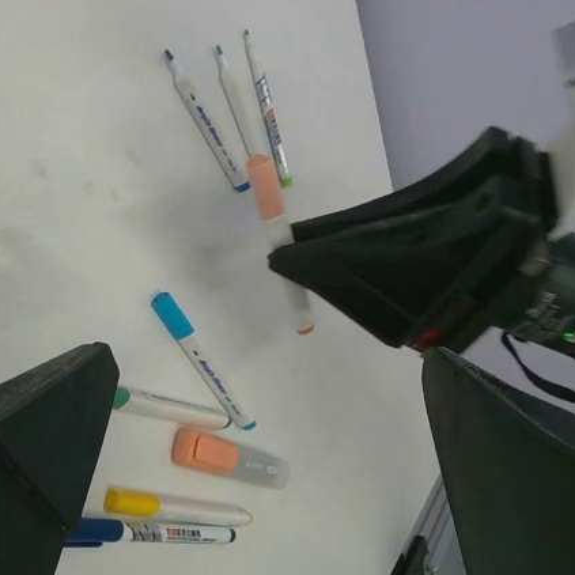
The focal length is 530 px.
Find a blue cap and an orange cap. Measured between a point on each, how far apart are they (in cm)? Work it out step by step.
Blue cap: at (163, 305), depth ≈ 32.4 cm
Orange cap: at (203, 451), depth ≈ 32.6 cm
Offset in the image plane ≈ 9.3 cm
Depth offset = 32.6 - 32.4 = 0.2 cm
Distance = √(offset in the image plane² + depth offset²) = √(9.3² + 0.2²) = 9.3 cm
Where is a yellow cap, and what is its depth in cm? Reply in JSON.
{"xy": [121, 502], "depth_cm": 28.0}
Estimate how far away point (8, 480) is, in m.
0.095
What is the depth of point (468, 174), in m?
0.235
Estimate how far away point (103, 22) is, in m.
0.314
